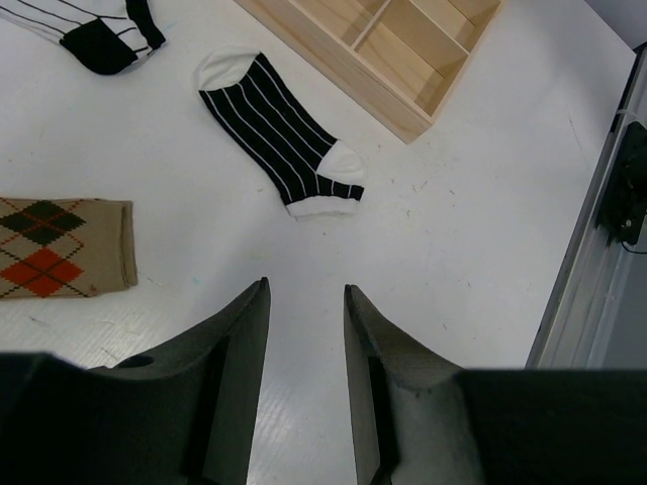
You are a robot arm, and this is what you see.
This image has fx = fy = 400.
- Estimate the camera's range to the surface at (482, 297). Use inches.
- 17.7 in
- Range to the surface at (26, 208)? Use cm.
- 29.8 cm
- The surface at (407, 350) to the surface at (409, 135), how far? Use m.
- 0.388 m
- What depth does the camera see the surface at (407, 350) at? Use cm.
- 8.6 cm
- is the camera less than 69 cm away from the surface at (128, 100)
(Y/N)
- Y
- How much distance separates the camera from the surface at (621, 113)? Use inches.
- 23.8 in
